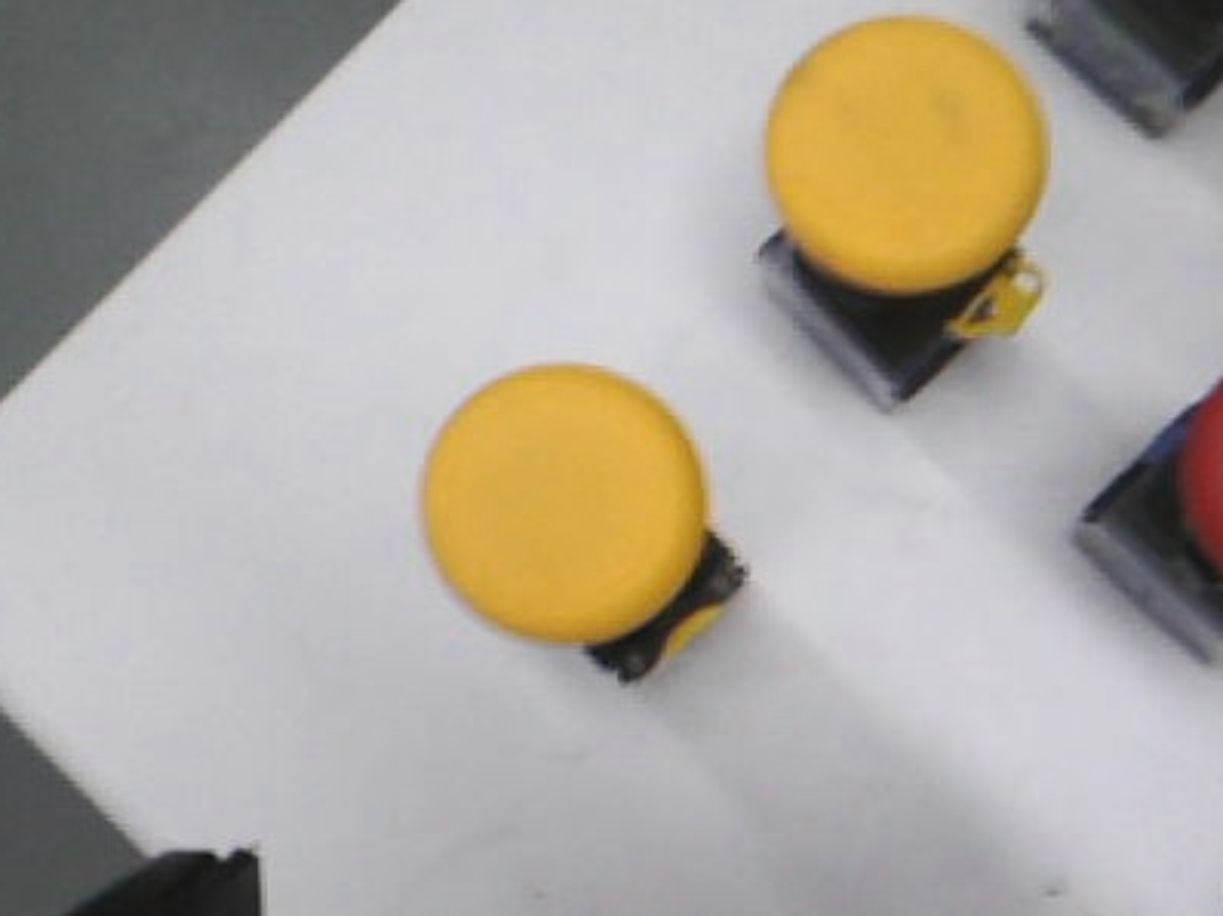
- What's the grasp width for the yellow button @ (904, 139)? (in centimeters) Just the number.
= 3.7
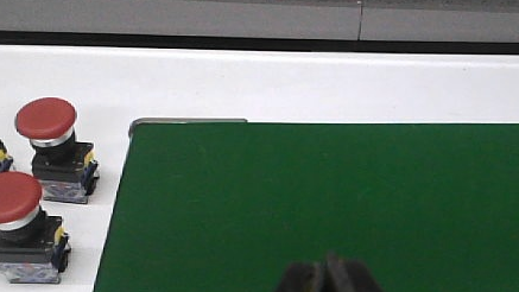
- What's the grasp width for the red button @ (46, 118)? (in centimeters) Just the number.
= 3.7
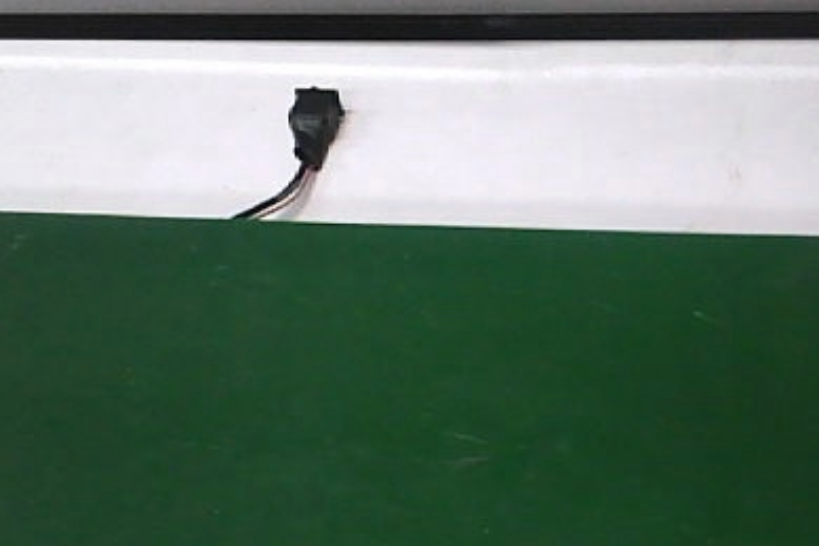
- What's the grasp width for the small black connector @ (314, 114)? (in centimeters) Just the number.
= 2.3
